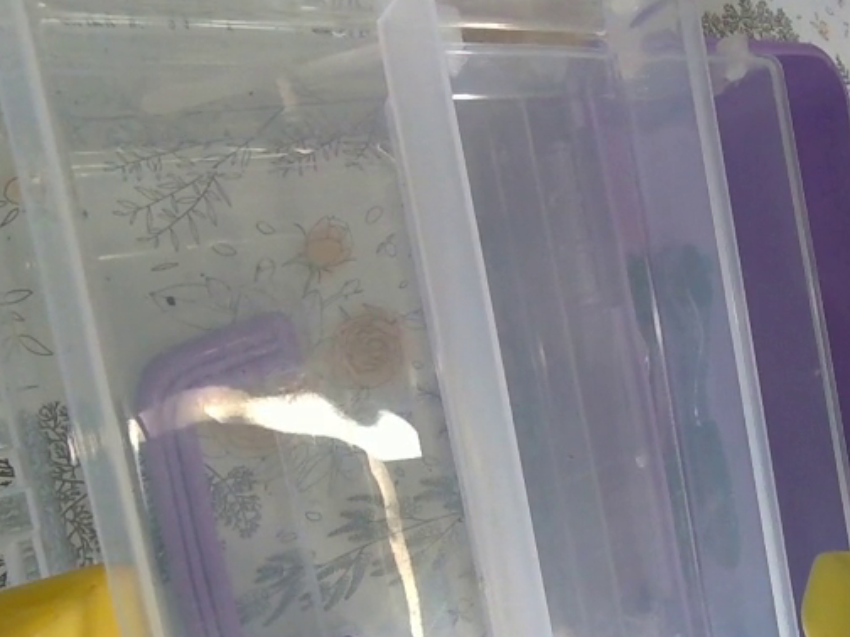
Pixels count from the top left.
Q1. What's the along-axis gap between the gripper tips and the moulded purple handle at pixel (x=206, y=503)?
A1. 9.6 cm

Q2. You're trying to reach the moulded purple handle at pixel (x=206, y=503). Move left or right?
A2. left

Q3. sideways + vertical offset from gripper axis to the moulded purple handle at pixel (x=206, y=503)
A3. 8.4 cm to the left, 6.2 cm down

